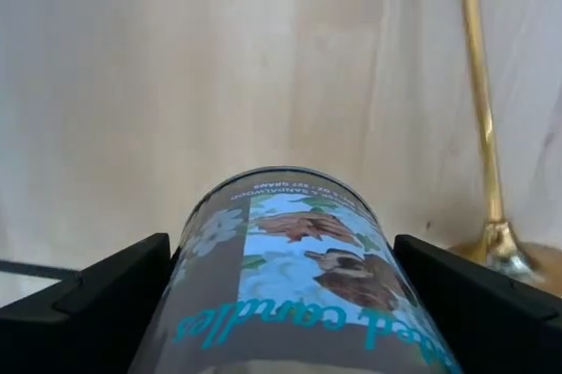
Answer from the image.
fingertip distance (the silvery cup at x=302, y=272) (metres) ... 0.04
